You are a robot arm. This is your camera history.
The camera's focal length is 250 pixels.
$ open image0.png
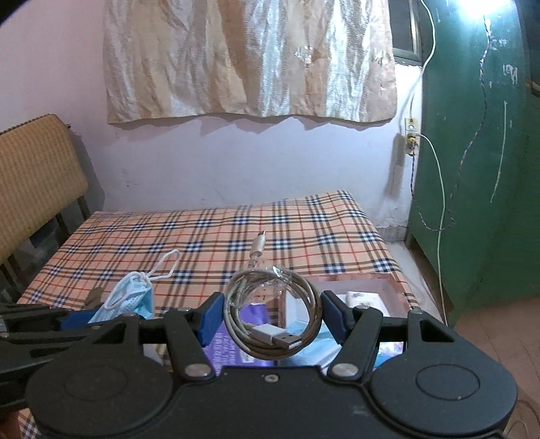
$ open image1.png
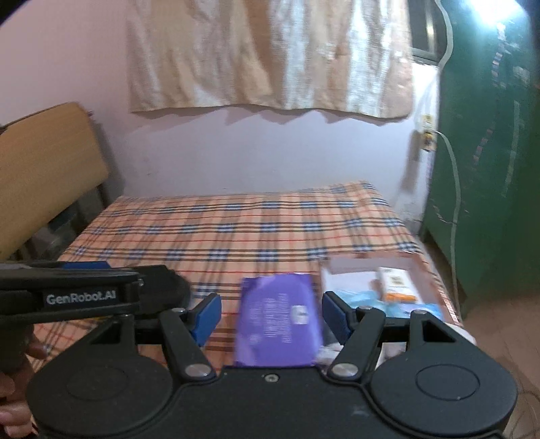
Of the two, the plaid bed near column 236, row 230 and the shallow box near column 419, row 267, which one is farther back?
the plaid bed
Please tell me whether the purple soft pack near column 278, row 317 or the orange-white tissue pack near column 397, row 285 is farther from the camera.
the orange-white tissue pack
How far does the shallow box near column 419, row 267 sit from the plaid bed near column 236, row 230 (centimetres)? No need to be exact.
39 cm
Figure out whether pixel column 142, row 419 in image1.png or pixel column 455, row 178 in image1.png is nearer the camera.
pixel column 142, row 419 in image1.png
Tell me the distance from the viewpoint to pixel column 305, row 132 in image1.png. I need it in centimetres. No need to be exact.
102 cm
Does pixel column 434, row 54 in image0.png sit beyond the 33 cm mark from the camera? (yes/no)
yes
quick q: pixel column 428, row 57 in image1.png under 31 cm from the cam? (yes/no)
no
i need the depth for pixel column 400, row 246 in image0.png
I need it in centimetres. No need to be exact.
119 cm
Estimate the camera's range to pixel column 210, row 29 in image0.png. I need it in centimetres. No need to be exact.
72 cm
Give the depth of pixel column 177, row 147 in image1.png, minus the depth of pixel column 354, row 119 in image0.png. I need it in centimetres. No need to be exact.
17 cm
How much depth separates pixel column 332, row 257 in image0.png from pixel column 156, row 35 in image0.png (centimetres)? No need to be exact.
22 cm
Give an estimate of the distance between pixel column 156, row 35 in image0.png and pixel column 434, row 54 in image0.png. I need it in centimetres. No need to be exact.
113 cm
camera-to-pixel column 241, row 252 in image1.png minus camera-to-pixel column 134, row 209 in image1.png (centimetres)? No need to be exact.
-19 cm
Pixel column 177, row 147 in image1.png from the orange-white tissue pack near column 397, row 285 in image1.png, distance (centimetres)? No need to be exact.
110 cm
